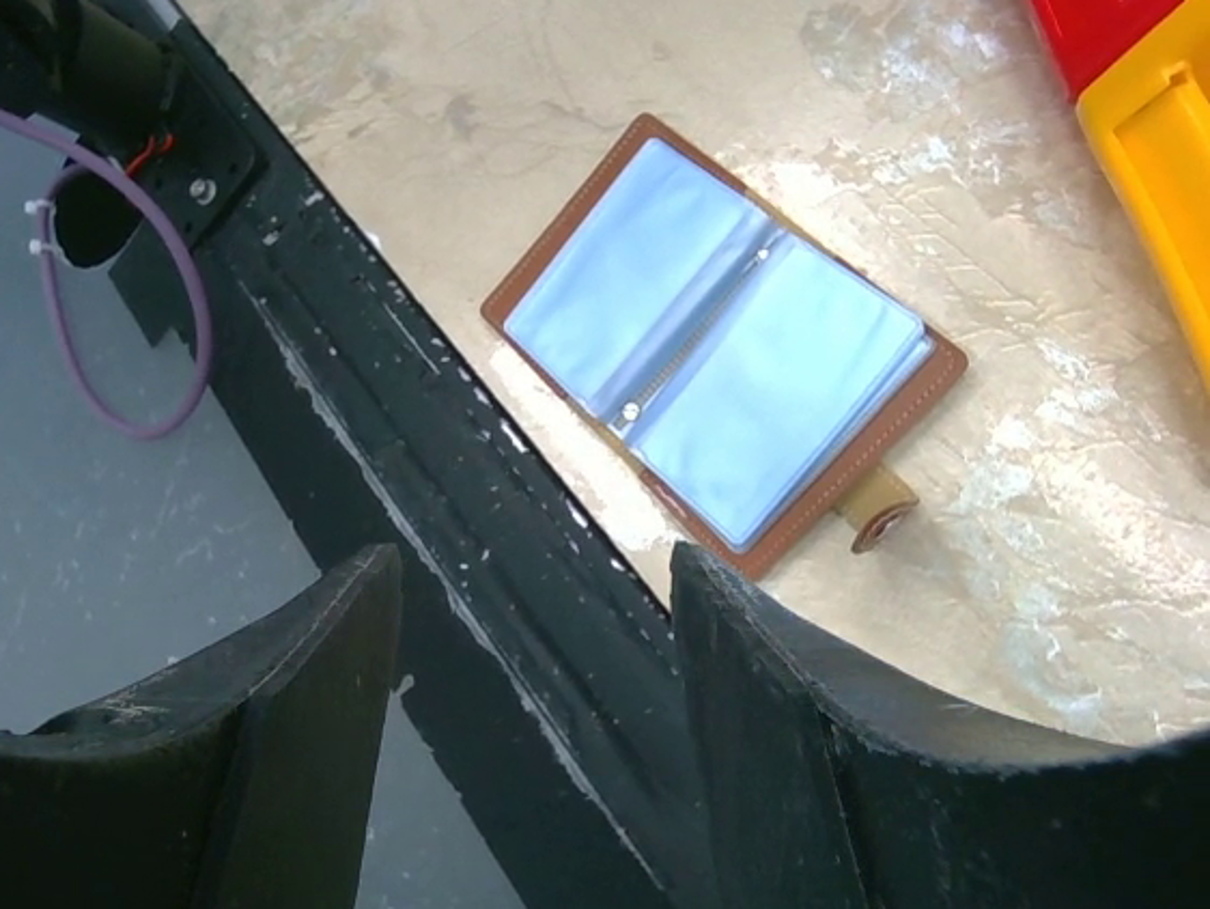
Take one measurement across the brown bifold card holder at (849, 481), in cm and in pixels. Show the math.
True size ~ 9.9 cm
Edges: (641, 474), (825, 252)
Size in the image = sqrt((825 - 641)**2 + (474 - 252)**2) = 288 px
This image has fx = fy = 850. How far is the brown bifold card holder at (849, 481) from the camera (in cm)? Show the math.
Distance from the camera = focal length * true size / size in the image = 850 * 9.9 / 288 = 29.2 cm
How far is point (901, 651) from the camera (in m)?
0.270
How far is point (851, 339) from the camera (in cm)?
27.4
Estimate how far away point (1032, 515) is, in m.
0.257
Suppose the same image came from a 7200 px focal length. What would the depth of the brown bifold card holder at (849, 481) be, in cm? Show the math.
Distance from the camera = focal length * true size / size in the image = 7200 * 9.9 / 288 = 247.5 cm
